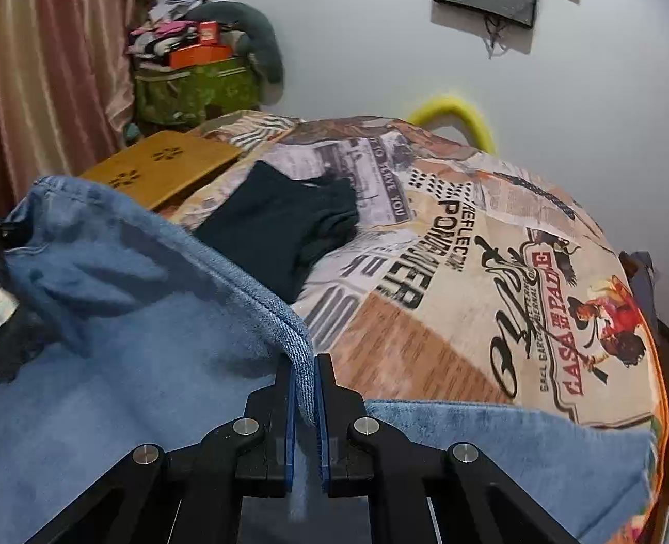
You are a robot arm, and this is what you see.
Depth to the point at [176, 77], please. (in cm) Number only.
112.5
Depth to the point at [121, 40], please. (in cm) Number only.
107.0
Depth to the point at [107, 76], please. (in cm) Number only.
110.5
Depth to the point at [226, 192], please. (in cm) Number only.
50.8
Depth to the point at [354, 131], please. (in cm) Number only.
61.7
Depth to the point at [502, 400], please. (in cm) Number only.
25.8
